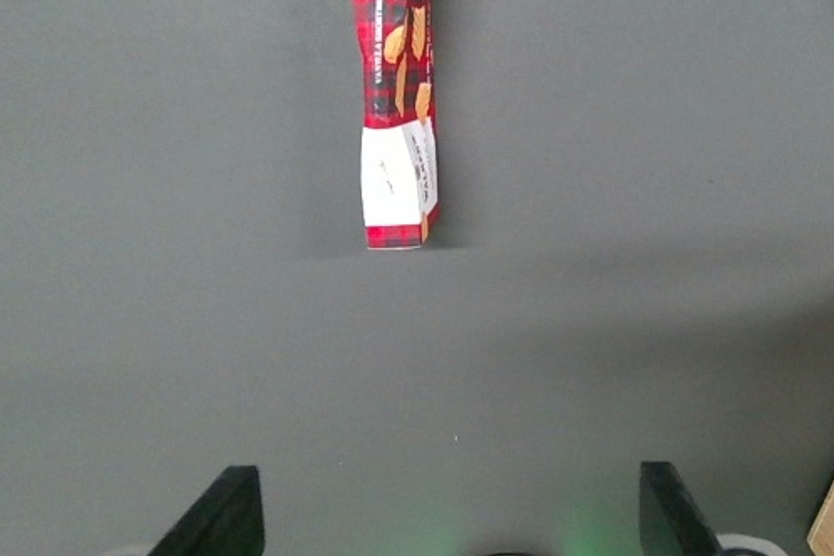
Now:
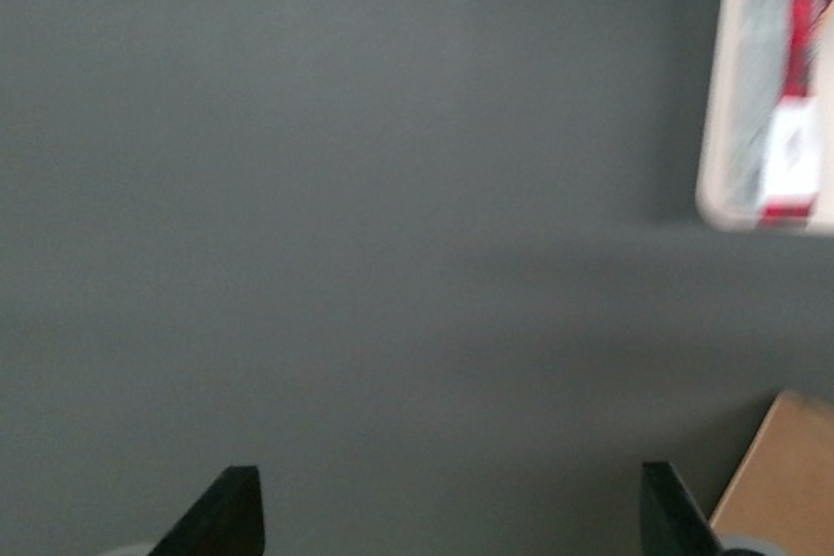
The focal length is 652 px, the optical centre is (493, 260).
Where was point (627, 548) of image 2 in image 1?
[793, 417]
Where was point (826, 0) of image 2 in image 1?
out of view
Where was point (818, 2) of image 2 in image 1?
out of view
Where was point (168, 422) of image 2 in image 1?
[300, 334]
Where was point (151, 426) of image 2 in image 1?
[283, 339]
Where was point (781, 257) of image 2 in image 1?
out of view
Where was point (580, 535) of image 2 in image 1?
[742, 408]
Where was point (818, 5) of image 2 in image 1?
out of view
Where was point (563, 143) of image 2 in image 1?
out of view
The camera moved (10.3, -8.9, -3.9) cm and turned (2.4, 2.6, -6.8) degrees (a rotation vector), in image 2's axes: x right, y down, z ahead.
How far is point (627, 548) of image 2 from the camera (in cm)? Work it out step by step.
Same point in image 1: (793, 417)
Lens distortion: small
With the camera's turn undone = (793, 417) rotated by (-2.4, -2.6, 6.8) degrees = (739, 475)
Parallax in x = 739 - 627 = 112 px
Pixels from centre = 739 - 493 = 246 px
Depth = (focal length * move right - pixels from centre * move ahead) / parallax = (652 * 10.3 - 246 * (-3.9)) / 112 = (6715.6 - (-959.4)) / 112 = 7675 / 112 = 68.5 cm
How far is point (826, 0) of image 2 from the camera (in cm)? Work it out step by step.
Same point in image 1: out of view, so can't triangulate
Estimated depth ≈ 52.5 cm
